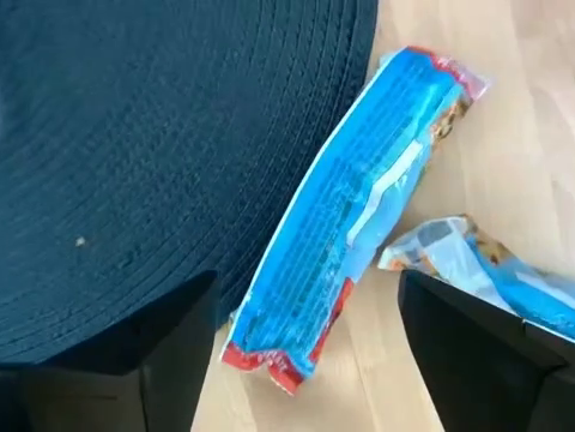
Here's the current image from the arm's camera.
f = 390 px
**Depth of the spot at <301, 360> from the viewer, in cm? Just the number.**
12.9

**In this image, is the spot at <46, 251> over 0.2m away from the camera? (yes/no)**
no

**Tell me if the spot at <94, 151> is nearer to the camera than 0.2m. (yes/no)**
yes

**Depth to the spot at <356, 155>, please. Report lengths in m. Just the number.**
0.131

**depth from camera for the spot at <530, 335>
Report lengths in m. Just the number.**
0.069

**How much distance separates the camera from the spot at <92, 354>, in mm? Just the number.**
58

